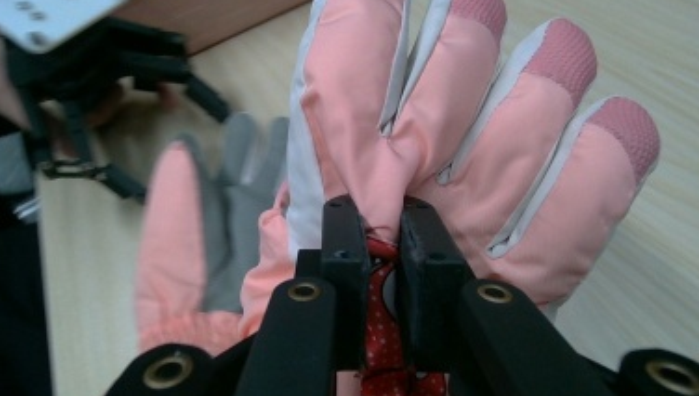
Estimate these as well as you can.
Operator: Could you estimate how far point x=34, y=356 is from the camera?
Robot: Close to 31 centimetres.
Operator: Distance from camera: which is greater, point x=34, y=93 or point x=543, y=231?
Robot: That's point x=34, y=93.
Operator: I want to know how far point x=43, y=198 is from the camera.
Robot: That's 31 centimetres.
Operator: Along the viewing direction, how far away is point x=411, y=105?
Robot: Maybe 10 centimetres.
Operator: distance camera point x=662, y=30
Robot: It's 29 centimetres away.
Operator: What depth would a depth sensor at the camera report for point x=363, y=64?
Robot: 10 centimetres, roughly.
